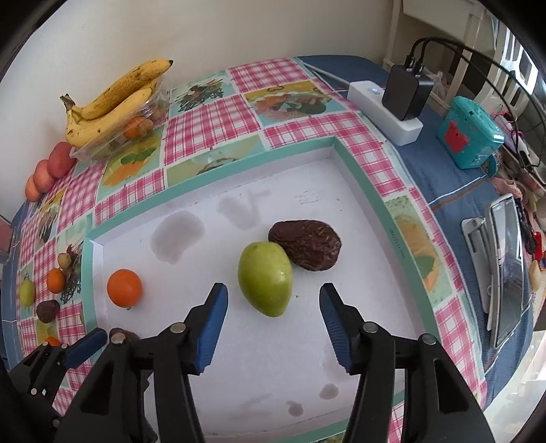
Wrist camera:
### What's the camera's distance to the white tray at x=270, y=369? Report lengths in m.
0.136 meters

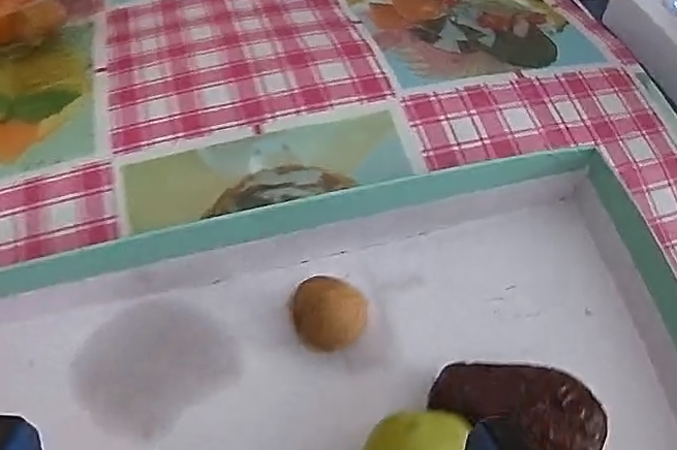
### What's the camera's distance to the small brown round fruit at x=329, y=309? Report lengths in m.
0.193 meters

